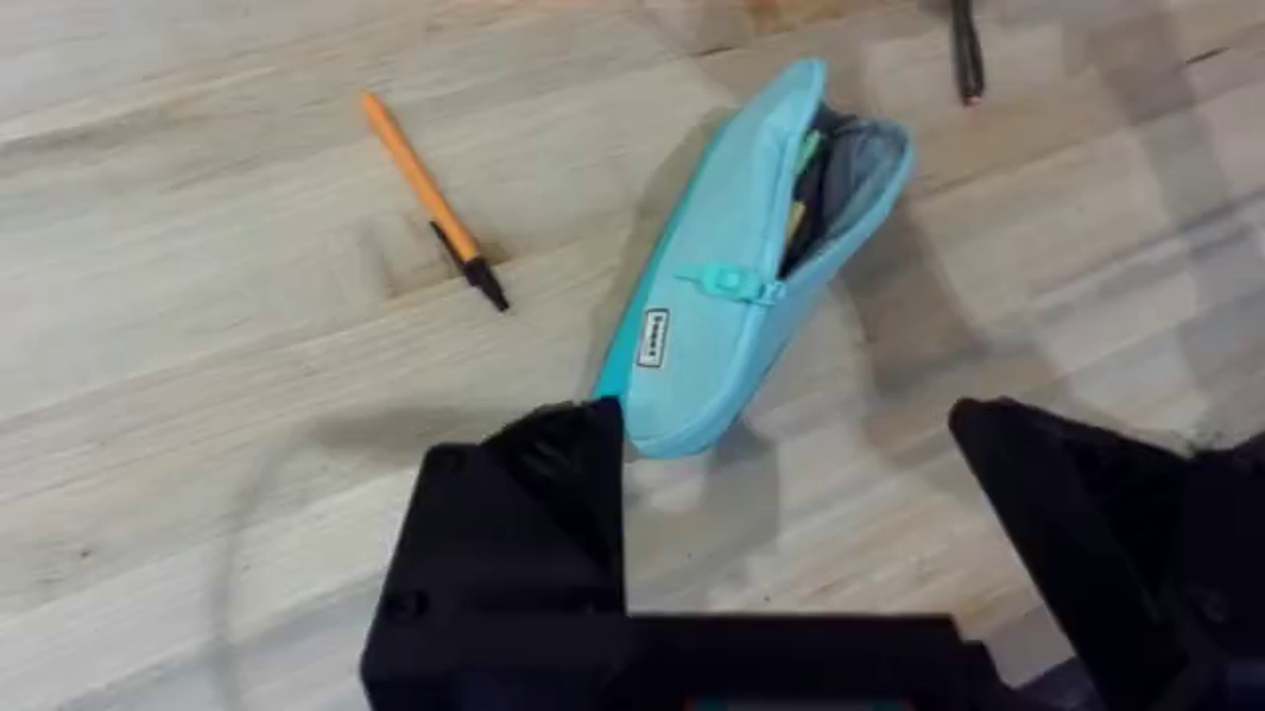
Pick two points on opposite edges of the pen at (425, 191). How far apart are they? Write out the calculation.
True size ≈ 14.4 cm
Edges: (362, 96), (503, 308)
Size in pixels = √((503 − 362)² + (308 − 96)²) = 255 px
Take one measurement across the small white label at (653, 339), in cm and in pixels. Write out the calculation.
True size ≈ 3.1 cm
Edges: (650, 365), (658, 309)
Size in pixels = √((658 − 650)² + (365 − 309)²) = 57 px
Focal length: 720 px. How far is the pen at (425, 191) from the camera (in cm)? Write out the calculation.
Depth = focal length × true size ÷ size in pixels = 720 × 14.4 ÷ 255 = 40.7 cm
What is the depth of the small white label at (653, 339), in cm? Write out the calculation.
Depth = focal length × true size ÷ size in pixels = 720 × 3.1 ÷ 57 = 39.2 cm
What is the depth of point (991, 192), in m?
0.501
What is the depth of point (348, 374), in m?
0.390
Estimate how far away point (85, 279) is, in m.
0.368
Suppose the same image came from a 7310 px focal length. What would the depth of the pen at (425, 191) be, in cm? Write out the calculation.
Depth = focal length × true size ÷ size in pixels = 7310 × 14.4 ÷ 255 = 412.8 cm
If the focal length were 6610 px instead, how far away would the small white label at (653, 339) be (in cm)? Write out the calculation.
Depth = focal length × true size ÷ size in pixels = 6610 × 3.1 ÷ 57 = 359.5 cm
